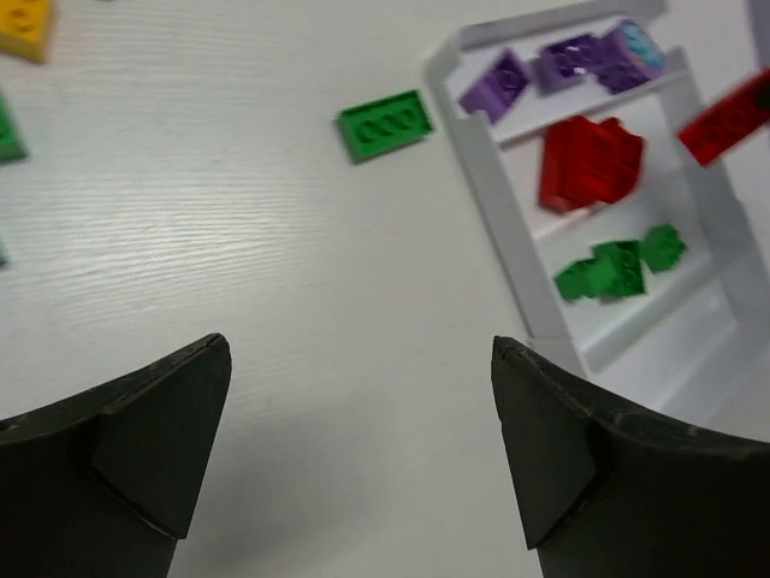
Pulled directly away from the camera, would the red studded plastic brick at (726, 119) lead the way ahead of the yellow brick at (24, 25)?
Options: yes | no
Answer: yes
After turning the printed photo 360 degrees, which side of the red studded plastic brick at (726, 119) is the loose flat green brick at (385, 123) on, left or right?
Options: left | right
Answer: left
A vertical partition drawn in the image halfway between the red studded plastic brick at (726, 119) and the loose flat green brick at (385, 123) splits the picture in two. Which part holds the red studded plastic brick at (726, 119): left or right?
Options: right | left
Answer: right
